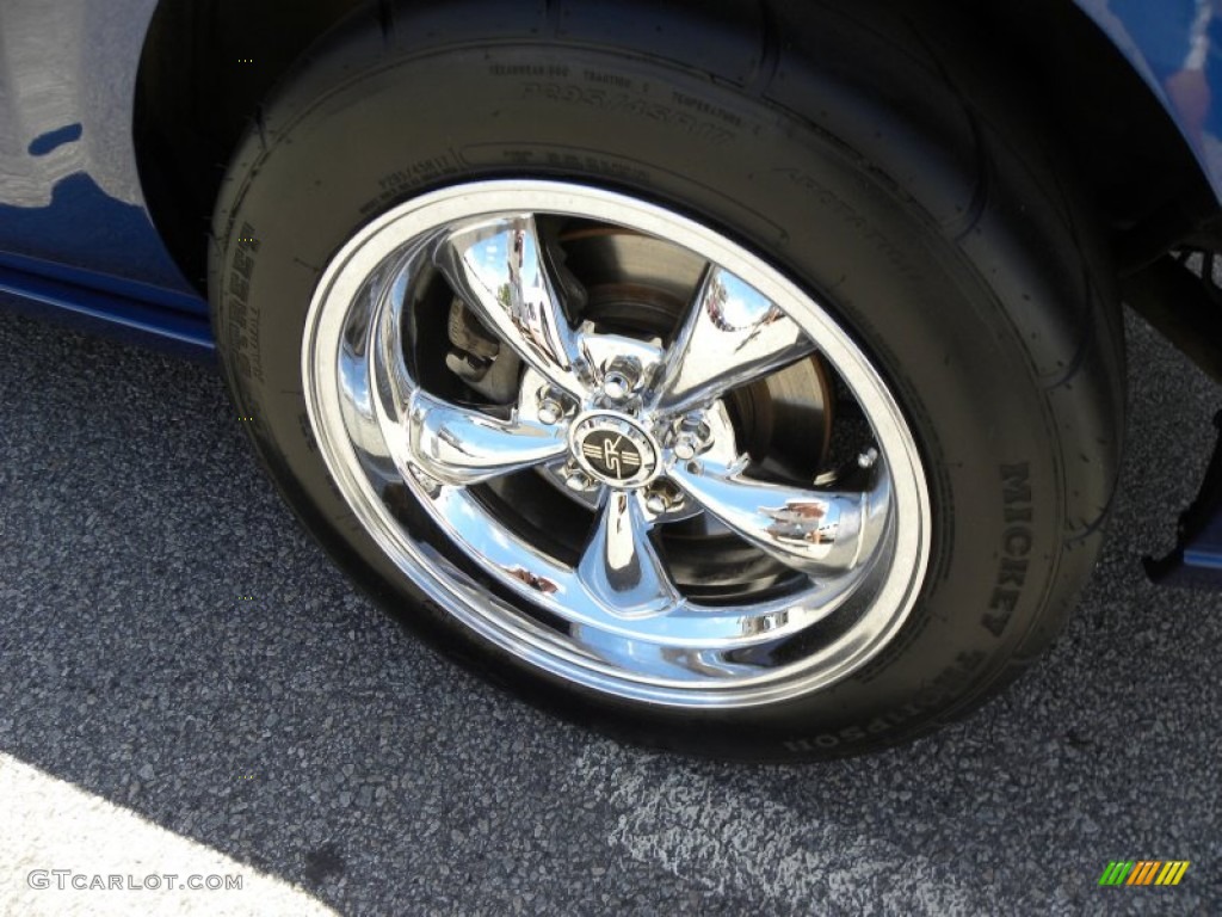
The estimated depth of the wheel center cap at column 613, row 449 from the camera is 1.28m.
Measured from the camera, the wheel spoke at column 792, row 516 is 1.29m away.
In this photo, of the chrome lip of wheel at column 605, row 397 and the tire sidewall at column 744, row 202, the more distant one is the chrome lip of wheel.
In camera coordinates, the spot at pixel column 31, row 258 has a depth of 1.39m.
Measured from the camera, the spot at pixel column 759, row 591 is 1.34m away.
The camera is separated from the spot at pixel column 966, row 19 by 1.12m.
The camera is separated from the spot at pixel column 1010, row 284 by 1.06m.
